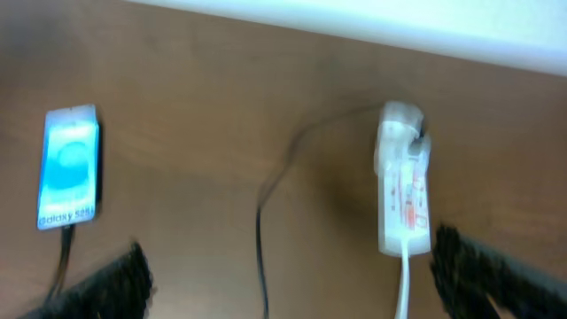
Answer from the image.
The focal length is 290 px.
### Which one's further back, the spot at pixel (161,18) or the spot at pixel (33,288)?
The spot at pixel (161,18).

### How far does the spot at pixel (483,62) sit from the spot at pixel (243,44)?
45.4 cm.

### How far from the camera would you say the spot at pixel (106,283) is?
6.9 cm.

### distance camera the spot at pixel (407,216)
37.8 cm.

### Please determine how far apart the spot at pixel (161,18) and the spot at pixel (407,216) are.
53.5 cm.

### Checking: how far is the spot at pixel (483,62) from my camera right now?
54.1 cm.

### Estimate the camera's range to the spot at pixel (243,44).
51.6 cm.

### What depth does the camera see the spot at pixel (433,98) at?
49.6 cm.

